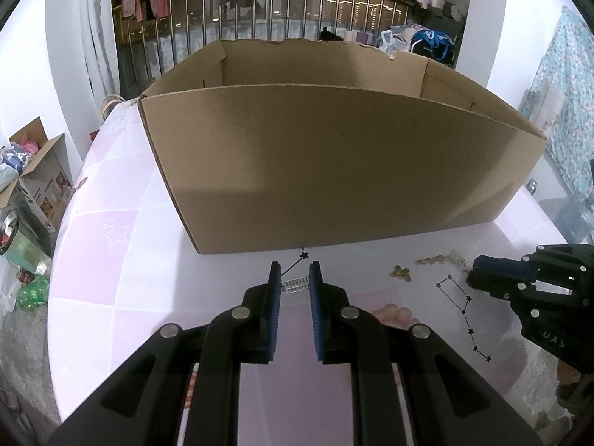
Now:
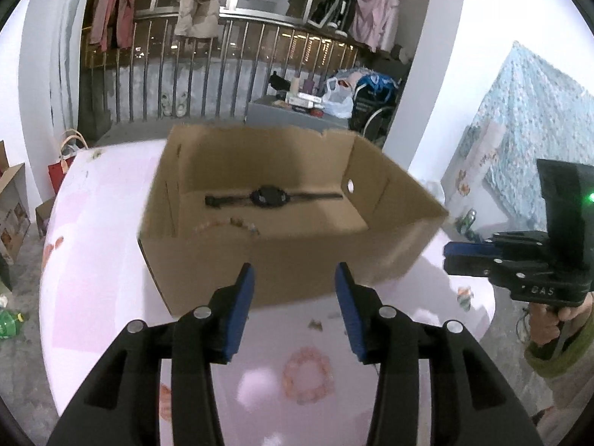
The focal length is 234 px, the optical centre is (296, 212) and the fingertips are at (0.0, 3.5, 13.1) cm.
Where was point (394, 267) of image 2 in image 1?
[484, 206]
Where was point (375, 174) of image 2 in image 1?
[455, 98]
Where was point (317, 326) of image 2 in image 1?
[403, 275]
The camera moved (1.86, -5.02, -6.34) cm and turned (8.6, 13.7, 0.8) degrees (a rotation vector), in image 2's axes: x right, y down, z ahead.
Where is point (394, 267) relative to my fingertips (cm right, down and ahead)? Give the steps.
In image 1: (484, 206)
Lens distortion: too large to triangulate
Depth by eye ≈ 26.0 cm
Right of the camera ≈ 12.0 cm
Down from the camera ≈ 6.7 cm
Offset = (right, down, depth) − fingertips = (12.0, 6.7, 26.0) − (0.0, 3.5, 13.1) = (12.0, 3.2, 12.9) cm
If I closed now, would that point be between the fingertips? no
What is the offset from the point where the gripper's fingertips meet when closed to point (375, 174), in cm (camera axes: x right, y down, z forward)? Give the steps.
In image 1: (455, 98)
Lens distortion: too large to triangulate
Depth by eye ≈ 34.8 cm
Right of the camera ≈ 12.3 cm
Down from the camera ≈ -5.9 cm
Offset = (right, down, depth) − fingertips = (12.3, -5.9, 34.8) − (0.0, 3.5, 13.1) = (12.3, -9.4, 21.7) cm
If I closed now, would that point be between the fingertips? no
